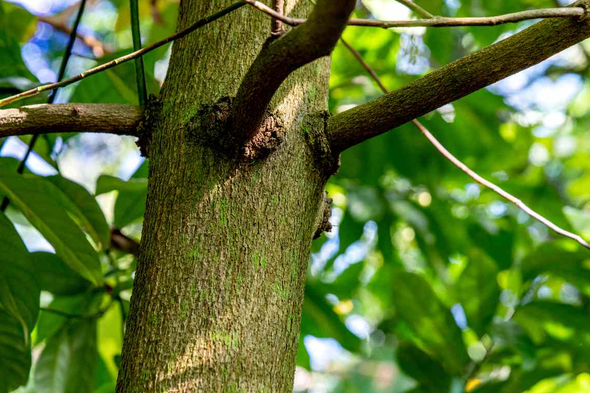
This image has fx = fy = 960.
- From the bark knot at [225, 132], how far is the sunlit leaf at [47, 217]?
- 0.252m
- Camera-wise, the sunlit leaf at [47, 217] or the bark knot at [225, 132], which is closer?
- The bark knot
